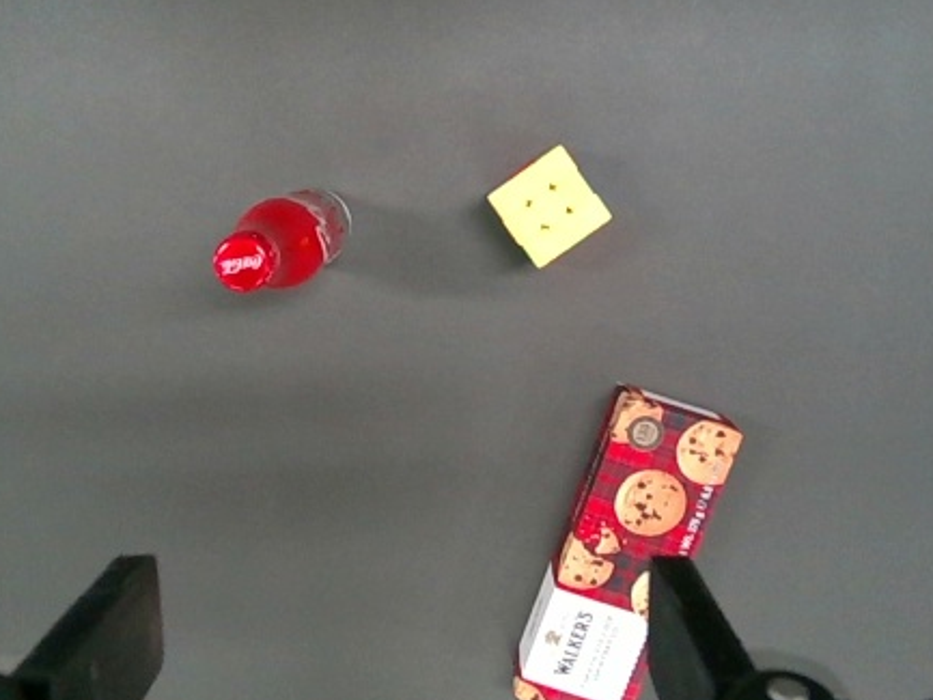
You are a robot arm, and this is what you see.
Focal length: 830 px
How deep is the red cap relative to the fingertips, in the gripper's pointing direction?
A) 15.5 cm B) 24.5 cm
B

How far forward must the end effector still travel before its fingertips draw level with the bottle?
A) 46.2 cm B) 28.0 cm C) 76.3 cm
B

How far across, left or right, is the cube seen at (550,210) from the jaws?
A) left: 7.1 cm B) right: 7.1 cm
B

